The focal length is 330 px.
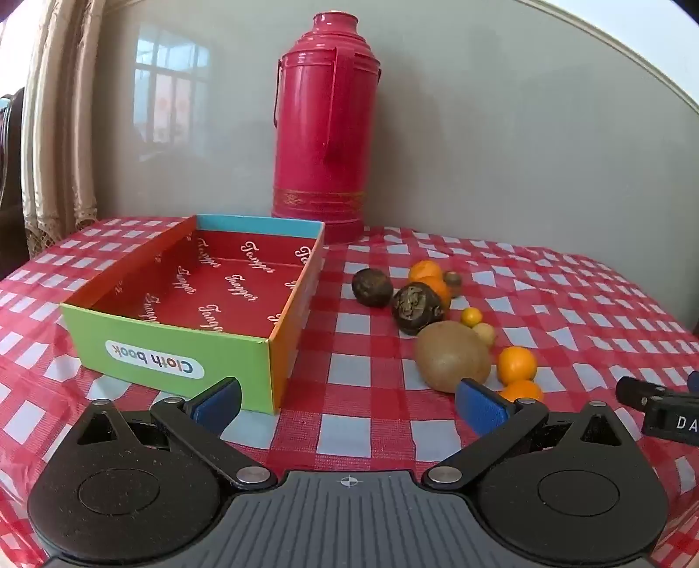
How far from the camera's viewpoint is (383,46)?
1.444 ft

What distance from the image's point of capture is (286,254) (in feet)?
1.233

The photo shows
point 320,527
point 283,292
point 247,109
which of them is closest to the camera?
point 320,527

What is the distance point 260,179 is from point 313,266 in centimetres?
35.7

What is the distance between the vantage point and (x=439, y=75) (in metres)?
0.459

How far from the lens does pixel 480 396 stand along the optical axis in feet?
0.367

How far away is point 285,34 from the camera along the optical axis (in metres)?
0.431

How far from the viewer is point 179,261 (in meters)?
0.333

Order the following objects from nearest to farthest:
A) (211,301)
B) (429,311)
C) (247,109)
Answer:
(429,311) → (211,301) → (247,109)

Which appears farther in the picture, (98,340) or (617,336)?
(617,336)

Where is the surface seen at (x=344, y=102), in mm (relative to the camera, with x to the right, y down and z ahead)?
(-5, -241, 342)

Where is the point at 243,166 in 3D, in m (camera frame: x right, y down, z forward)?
(-0.196, -0.252, 0.549)

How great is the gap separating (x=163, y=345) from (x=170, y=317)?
11.4 cm

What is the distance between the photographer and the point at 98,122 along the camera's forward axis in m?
0.489

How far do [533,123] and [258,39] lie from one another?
535 mm

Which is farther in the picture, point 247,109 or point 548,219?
point 548,219

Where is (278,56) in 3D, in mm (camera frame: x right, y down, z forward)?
(-126, -438, 453)

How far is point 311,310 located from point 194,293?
0.121m

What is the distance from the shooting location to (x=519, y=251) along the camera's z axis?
0.535 meters

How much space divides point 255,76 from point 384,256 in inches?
16.21

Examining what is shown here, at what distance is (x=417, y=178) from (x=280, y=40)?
14.38 inches

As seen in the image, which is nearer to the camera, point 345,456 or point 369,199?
point 345,456

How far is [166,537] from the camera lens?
0.038 metres
